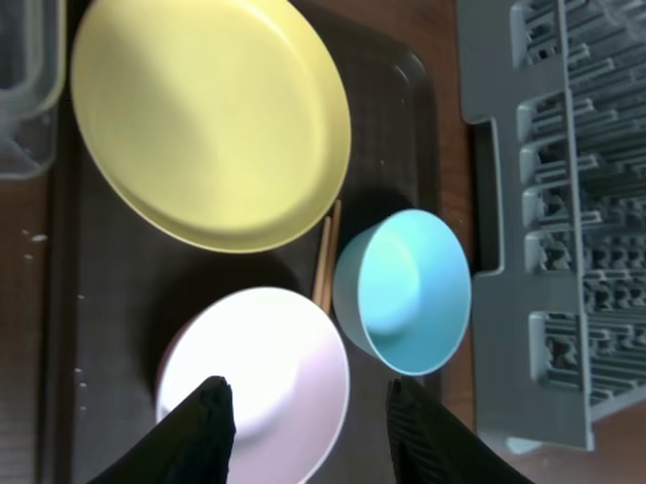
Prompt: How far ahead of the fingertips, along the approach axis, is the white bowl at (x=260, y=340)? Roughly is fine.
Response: 16 cm

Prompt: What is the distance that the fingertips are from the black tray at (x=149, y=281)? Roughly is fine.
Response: 19 cm

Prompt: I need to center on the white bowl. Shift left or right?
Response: left

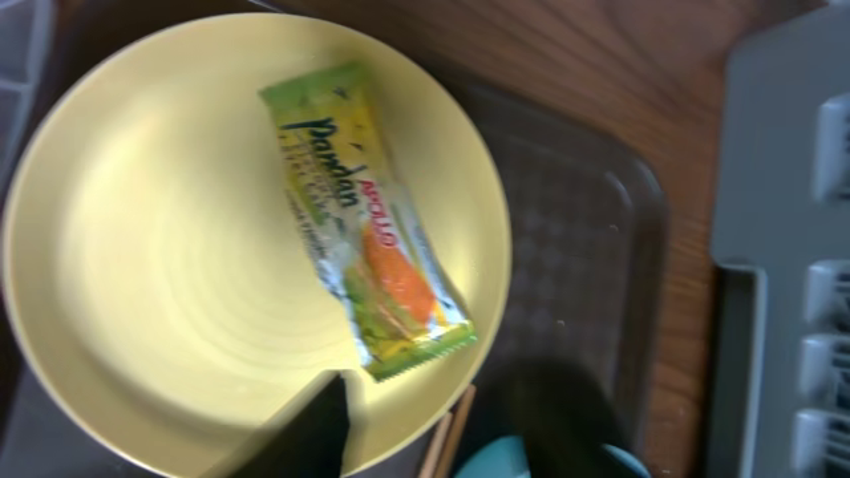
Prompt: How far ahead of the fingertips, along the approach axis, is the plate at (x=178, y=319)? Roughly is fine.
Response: 7 cm

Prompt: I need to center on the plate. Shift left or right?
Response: left

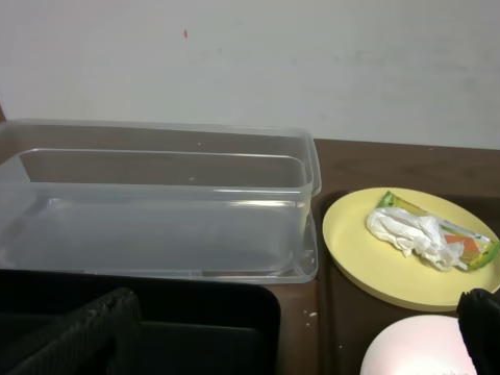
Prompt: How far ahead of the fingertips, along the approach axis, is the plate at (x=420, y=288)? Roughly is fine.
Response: 17 cm

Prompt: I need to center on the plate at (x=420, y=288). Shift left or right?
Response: right

